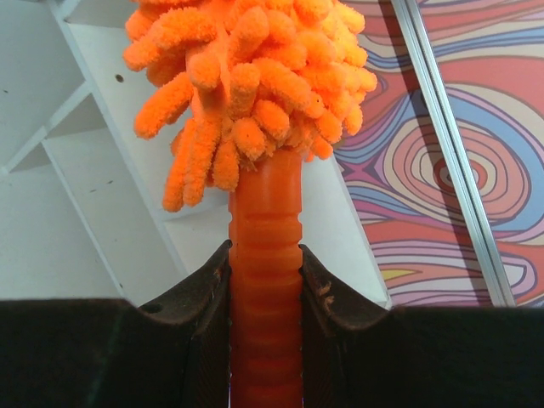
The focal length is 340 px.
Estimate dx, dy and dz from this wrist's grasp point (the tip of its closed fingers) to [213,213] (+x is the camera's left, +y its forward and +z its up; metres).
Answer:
(0.058, 0.201, 0.011)

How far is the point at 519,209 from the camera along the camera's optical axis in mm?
523

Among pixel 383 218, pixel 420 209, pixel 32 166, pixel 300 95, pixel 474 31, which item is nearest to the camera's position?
pixel 300 95

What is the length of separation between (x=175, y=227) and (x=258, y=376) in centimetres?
22.7

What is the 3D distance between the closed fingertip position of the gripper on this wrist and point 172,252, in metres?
0.185

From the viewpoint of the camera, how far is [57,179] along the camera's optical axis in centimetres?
47.7

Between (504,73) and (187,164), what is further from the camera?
(504,73)

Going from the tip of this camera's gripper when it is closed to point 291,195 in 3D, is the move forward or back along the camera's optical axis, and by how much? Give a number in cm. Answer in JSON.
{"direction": "back", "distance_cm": 4.4}

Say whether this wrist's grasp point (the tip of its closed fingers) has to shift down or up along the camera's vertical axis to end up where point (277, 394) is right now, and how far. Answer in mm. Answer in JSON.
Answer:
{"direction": "down", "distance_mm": 39}

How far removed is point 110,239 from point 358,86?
1.194ft

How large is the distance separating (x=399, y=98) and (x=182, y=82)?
54.3 cm

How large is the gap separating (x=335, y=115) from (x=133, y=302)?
370 millimetres

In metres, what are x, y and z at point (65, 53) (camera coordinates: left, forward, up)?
(0.329, 0.533, 0.247)

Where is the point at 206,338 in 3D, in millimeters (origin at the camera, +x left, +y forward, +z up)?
(13, 68, -27)

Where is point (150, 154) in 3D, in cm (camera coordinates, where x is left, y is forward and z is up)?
(11.2, 31.0, 4.9)

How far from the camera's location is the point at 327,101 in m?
0.098

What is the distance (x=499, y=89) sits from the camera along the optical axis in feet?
1.607

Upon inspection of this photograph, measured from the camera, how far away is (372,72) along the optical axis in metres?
0.570

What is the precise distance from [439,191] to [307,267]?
1.796 ft

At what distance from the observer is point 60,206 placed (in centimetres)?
47.2

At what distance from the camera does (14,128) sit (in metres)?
0.450

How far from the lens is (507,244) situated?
544 mm

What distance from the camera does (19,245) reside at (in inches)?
16.65

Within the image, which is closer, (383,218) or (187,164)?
(187,164)

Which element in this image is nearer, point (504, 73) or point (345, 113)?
point (345, 113)

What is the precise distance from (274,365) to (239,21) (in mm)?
97

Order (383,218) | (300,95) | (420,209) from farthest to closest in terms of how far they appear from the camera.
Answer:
(383,218), (420,209), (300,95)
